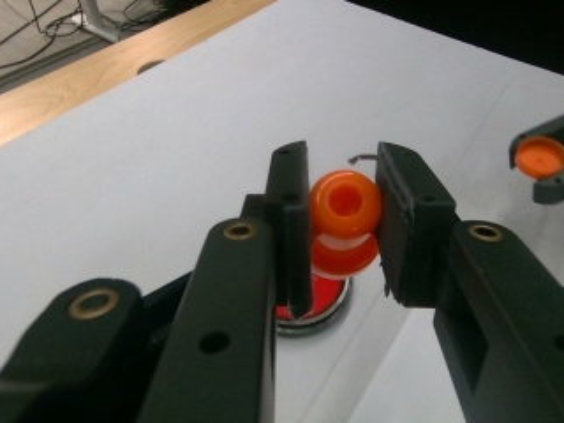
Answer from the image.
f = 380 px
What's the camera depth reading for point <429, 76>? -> That's 388 millimeters.
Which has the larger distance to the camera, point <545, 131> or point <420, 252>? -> Point <545, 131> is farther.
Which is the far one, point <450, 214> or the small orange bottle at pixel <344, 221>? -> The small orange bottle at pixel <344, 221> sits farther back.
